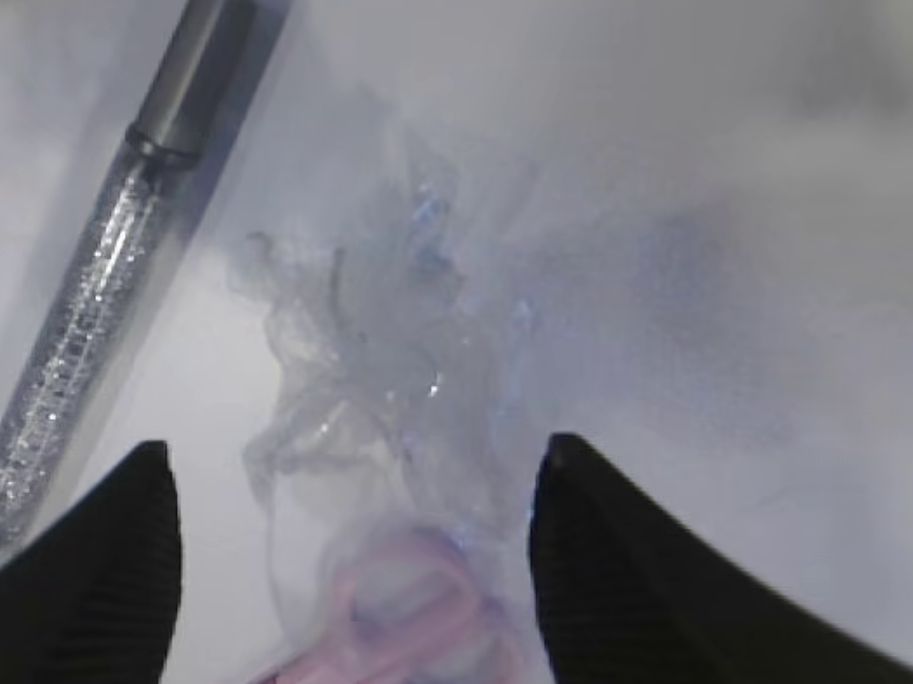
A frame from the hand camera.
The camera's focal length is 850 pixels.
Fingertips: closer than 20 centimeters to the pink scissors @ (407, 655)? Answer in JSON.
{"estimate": true}
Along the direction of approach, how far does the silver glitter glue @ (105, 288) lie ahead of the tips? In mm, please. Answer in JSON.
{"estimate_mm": 49}
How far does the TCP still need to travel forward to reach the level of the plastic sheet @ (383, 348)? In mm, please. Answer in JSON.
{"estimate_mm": 58}
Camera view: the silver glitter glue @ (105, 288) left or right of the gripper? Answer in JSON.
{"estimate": "left"}
